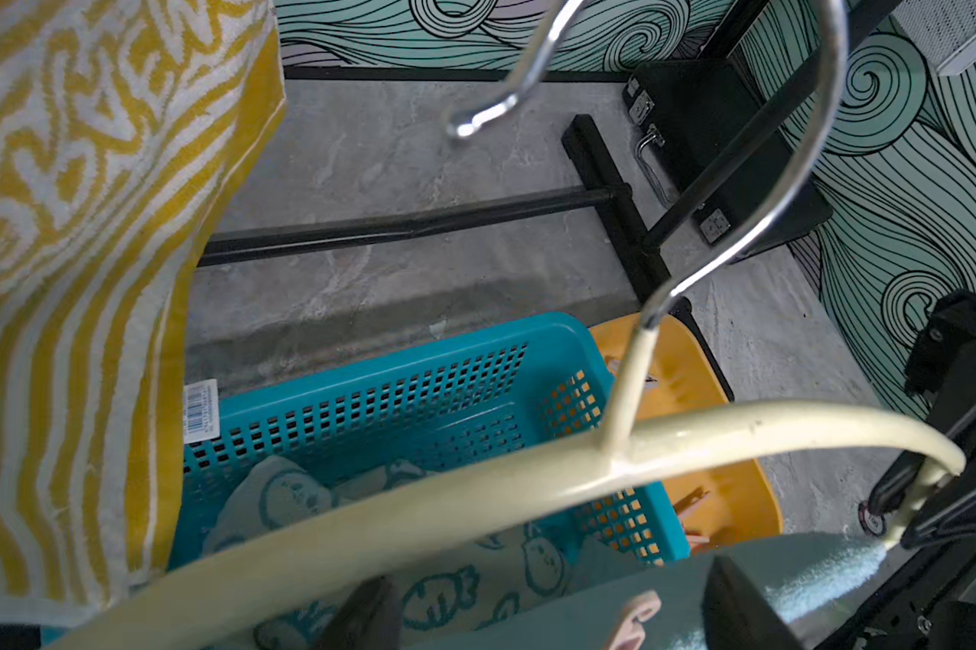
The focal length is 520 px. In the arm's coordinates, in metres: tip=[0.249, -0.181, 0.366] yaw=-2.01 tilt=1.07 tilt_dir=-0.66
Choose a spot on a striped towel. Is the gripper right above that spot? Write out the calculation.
Striped towel: at (55, 75)
Spot straight below the gripper: (373, 614)
Gap right in the picture ~ -0.142 m
Gap up in the picture ~ 0.123 m
Picture right, in the arm's axes = (cos(yaw), sin(yaw)) = (cos(-2.01), sin(-2.01)) = (-0.425, -0.905)
Picture up, in the arm's axes = (-sin(yaw), cos(yaw)) = (0.905, -0.425)
Move = gap right * picture right + gap up * picture up = -0.142 * (-0.425, -0.905) + 0.123 * (0.905, -0.425) = (0.172, 0.076) m
Goal = tip + move = (0.249, -0.181) + (0.172, 0.076) = (0.421, -0.105) m
Length of the move = sqrt(0.172**2 + 0.076**2) = 0.188 m
Lined up (within 0.02 m)? 0.188 >= 0.02, so no
